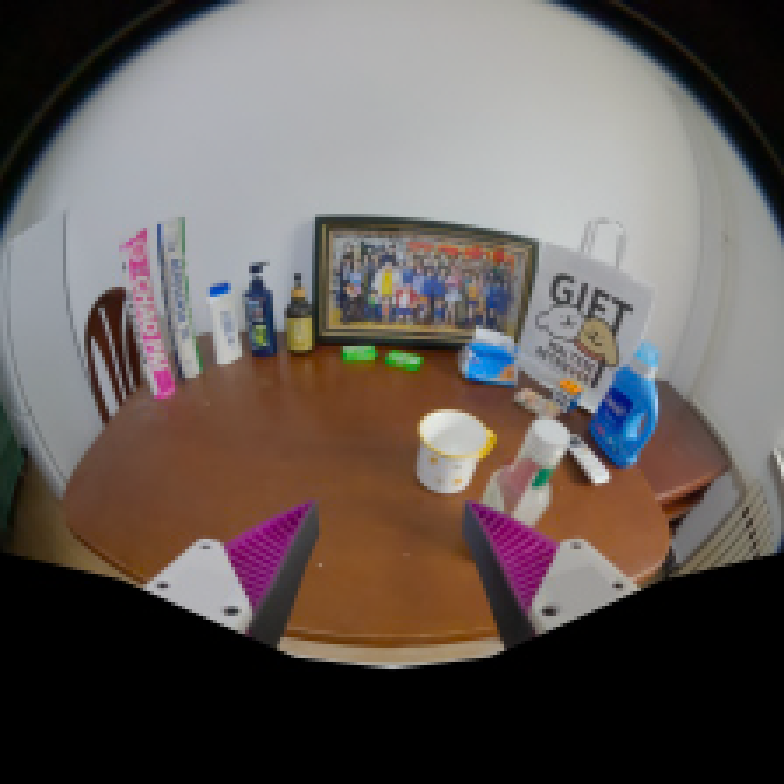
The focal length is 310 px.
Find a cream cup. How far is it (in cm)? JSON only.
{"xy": [442, 467], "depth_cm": 39.3}
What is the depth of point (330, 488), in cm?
42.2
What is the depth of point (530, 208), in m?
0.706
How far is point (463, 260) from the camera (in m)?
0.740
